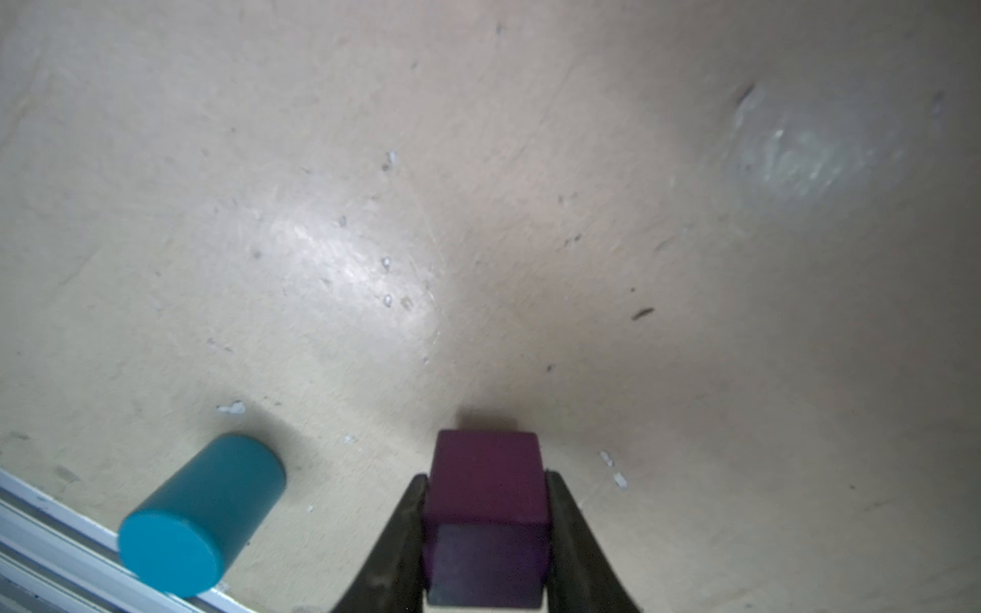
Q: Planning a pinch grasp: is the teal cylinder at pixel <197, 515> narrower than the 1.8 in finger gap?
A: yep
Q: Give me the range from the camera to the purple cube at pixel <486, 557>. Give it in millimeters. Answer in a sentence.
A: The purple cube at pixel <486, 557> appears at a camera distance of 80 mm.
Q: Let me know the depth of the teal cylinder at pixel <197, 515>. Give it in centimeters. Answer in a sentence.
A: The teal cylinder at pixel <197, 515> is at a depth of 9.5 cm.
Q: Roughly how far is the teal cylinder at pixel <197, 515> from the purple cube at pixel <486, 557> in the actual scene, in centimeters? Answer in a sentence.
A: The real-world distance between the teal cylinder at pixel <197, 515> and the purple cube at pixel <486, 557> is approximately 8.1 cm.
